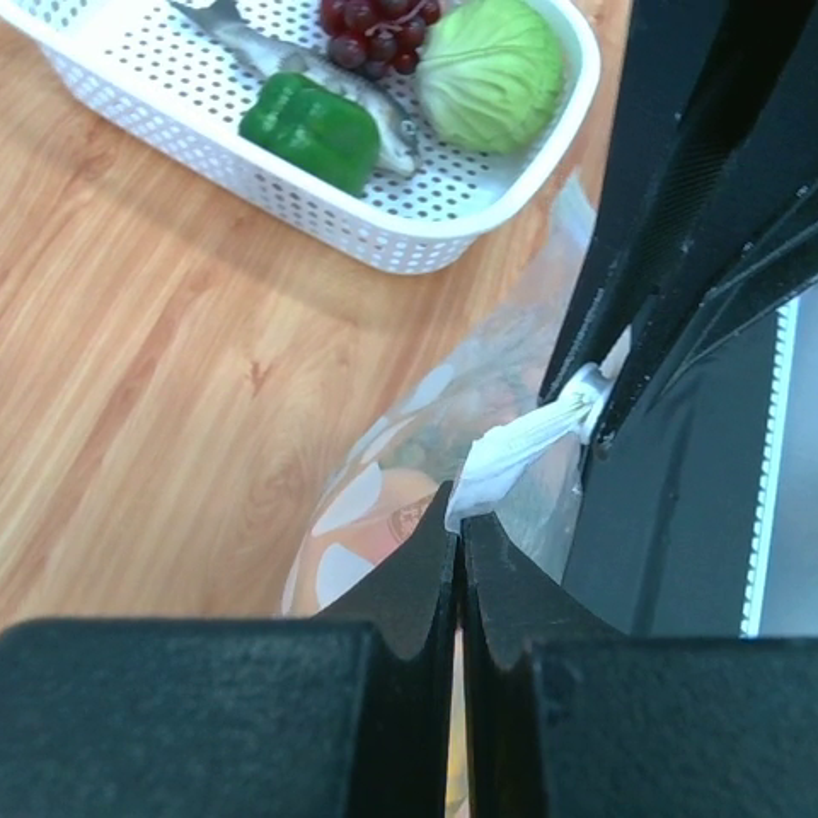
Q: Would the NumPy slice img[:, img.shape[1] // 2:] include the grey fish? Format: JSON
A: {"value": "no"}
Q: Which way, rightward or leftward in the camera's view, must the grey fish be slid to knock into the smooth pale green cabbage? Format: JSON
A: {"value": "rightward"}
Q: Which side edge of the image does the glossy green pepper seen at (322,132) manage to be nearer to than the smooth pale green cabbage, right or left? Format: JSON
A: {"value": "left"}
